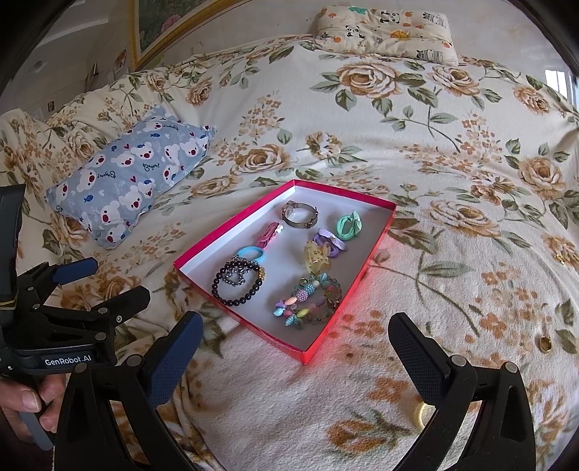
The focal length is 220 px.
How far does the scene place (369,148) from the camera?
1.666 feet

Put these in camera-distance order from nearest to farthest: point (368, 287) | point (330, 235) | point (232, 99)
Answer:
point (368, 287) → point (330, 235) → point (232, 99)

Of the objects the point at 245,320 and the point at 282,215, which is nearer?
the point at 245,320

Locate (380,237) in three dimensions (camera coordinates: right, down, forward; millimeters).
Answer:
(113, -15, 276)

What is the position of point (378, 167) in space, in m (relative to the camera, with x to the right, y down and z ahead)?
(0.205, -0.197, 0.487)

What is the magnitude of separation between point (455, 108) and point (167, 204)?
81.2 centimetres

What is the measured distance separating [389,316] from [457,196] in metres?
0.326

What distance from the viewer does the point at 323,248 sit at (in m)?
0.264

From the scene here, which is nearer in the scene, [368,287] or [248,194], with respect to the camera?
[368,287]

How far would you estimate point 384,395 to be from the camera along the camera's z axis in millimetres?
135

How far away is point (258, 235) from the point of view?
333mm

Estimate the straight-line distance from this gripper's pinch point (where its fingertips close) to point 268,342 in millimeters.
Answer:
87

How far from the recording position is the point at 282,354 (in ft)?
0.608

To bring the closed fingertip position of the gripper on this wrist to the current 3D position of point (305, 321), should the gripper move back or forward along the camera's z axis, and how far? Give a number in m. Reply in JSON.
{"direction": "forward", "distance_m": 0.081}

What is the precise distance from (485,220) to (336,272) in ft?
0.979

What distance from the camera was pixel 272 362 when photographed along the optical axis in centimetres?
18.0

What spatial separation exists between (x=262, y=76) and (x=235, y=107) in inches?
5.24

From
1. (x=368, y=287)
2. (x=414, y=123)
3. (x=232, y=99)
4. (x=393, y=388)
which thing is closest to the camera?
(x=393, y=388)

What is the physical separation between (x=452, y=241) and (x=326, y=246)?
0.191 metres

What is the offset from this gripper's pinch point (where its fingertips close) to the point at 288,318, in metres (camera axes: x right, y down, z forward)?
(-0.006, 0.031, 0.082)

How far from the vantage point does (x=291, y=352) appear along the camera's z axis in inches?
6.88

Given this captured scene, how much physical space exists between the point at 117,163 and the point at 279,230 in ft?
1.648

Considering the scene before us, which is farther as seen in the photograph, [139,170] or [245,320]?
[139,170]

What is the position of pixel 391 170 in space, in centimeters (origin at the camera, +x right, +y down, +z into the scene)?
(22.7, -18.3, 46.3)

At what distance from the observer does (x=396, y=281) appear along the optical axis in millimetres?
237

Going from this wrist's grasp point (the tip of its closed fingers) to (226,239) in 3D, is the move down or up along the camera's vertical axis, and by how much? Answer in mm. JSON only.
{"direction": "up", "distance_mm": 52}

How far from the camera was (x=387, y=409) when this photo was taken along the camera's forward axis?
12.5 centimetres
